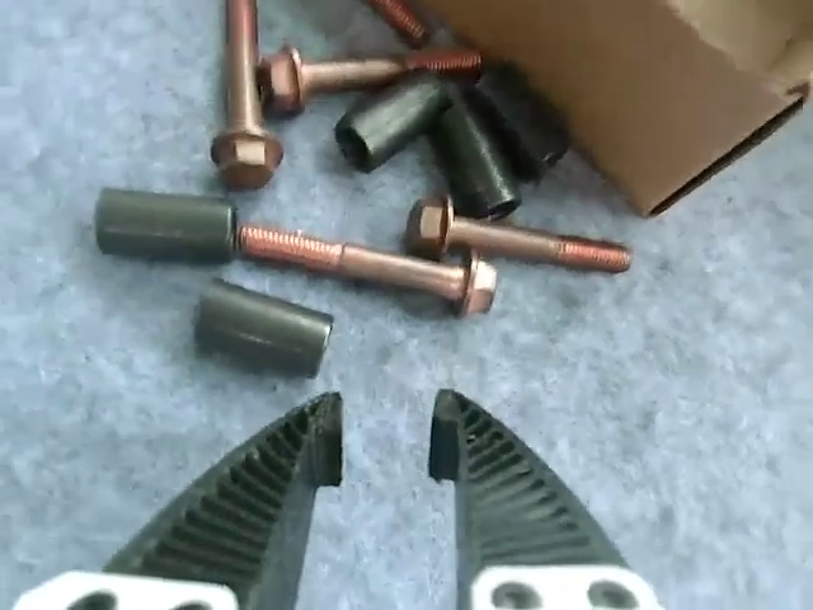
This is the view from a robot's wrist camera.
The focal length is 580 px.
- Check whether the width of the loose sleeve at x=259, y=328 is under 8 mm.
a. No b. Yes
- a. No
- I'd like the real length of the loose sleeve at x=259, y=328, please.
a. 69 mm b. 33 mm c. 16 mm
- b. 33 mm
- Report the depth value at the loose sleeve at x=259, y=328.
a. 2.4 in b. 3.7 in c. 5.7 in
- c. 5.7 in
